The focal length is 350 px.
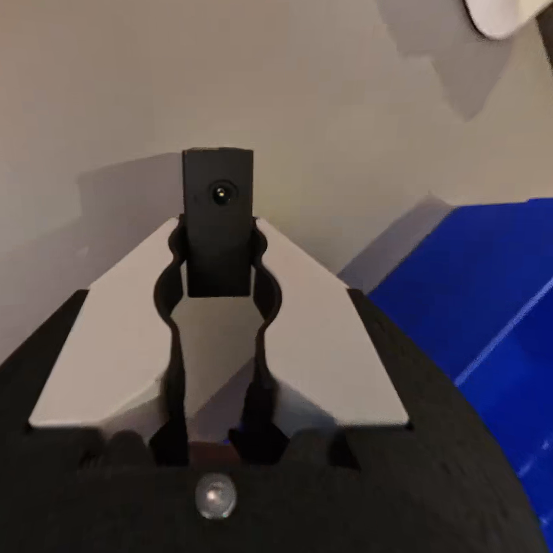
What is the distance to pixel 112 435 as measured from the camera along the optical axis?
6.0 cm

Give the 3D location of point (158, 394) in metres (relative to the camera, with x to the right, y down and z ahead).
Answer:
(-0.024, 0.023, 0.068)

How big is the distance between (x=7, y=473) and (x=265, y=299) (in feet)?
0.24

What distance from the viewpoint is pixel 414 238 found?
29.4 cm

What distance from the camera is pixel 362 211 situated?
0.27 metres

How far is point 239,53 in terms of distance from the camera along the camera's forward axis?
0.20 m

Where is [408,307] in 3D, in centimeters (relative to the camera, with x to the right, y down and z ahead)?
(8.4, 1.9, 24.8)

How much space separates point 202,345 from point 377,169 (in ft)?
0.59

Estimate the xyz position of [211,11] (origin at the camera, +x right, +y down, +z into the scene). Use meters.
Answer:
(-0.039, -0.155, 0.189)

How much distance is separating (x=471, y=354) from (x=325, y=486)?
0.537ft

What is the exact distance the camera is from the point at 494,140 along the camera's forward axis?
30.6cm

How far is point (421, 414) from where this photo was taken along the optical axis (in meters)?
0.07

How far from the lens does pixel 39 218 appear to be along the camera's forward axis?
17.4cm

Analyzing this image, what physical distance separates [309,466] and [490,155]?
12.89 inches

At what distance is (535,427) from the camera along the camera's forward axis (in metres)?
0.34

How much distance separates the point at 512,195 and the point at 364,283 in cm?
15.8

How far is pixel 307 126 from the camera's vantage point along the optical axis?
23.3cm
